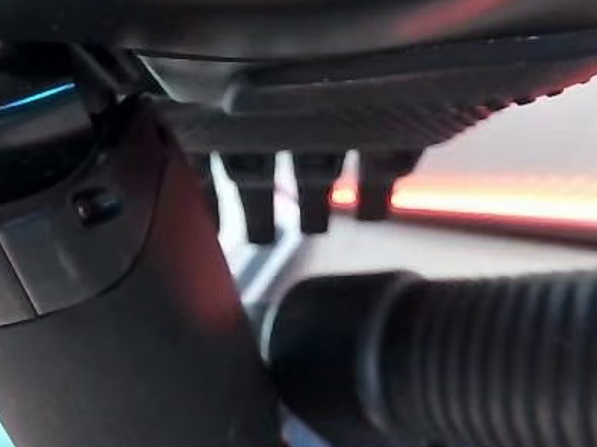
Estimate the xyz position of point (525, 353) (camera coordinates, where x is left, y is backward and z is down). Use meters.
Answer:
(-0.036, -0.074, 0.021)

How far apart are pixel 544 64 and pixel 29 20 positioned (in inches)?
2.22

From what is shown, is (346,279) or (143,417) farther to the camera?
(346,279)

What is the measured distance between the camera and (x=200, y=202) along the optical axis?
0.225 ft

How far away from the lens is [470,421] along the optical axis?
0.077 metres

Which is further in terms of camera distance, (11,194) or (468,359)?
(468,359)

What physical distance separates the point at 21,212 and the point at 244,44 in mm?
32

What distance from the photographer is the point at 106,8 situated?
0.155 feet

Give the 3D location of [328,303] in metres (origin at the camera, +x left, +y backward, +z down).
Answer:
(-0.006, -0.092, 0.016)

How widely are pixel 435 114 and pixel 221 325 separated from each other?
0.140 ft

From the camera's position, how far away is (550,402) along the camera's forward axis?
0.230 ft

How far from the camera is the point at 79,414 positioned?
0.194 ft

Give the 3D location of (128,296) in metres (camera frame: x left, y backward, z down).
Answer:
(0.022, -0.057, 0.009)

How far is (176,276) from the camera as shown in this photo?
0.062m

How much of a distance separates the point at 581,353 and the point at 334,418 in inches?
1.70

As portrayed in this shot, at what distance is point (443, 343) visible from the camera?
81 mm

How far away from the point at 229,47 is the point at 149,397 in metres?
0.046

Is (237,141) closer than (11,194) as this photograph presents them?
No

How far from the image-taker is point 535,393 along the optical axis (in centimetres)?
7.1

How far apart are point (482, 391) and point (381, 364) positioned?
0.017m

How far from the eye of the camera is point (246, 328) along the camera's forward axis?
7.6cm
